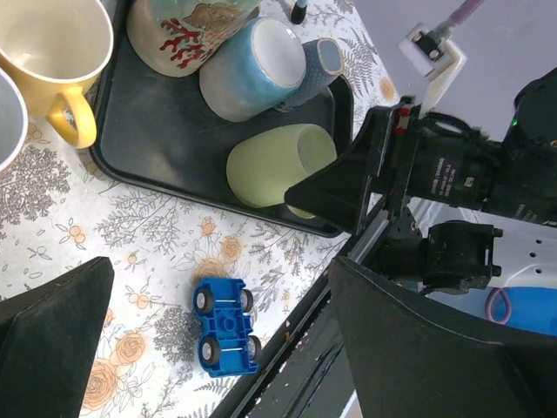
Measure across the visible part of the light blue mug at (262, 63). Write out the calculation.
True span ~ 11.5 cm
Edges: (211, 107), (296, 36)
Apparent span = sqrt((296 - 211)**2 + (107 - 36)**2) = 111 px
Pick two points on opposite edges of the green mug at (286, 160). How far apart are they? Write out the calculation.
True span ~ 12.0 cm
Edges: (231, 188), (331, 138)
Apparent span = sqrt((331 - 231)**2 + (188 - 138)**2) = 112 px
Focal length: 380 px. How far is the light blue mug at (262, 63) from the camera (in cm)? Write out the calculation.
Depth = focal length * true span / apparent span = 380 * 11.5 / 111 = 39.4 cm
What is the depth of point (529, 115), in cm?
21.5
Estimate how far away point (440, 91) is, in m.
0.284
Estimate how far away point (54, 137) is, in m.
0.330
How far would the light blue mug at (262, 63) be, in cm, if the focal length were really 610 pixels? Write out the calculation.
Depth = focal length * true span / apparent span = 610 * 11.5 / 111 = 63.2 cm
